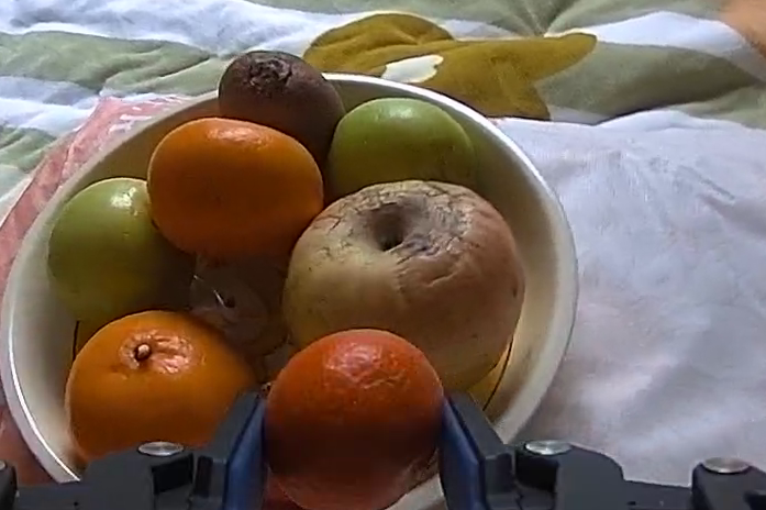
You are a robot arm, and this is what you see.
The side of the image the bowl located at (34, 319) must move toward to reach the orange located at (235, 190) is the right.
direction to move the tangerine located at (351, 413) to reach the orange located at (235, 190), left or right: left
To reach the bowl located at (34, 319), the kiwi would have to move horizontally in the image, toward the left.
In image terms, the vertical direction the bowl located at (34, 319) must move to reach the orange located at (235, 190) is up.
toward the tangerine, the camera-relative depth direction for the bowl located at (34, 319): closer
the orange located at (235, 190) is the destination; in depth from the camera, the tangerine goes farther
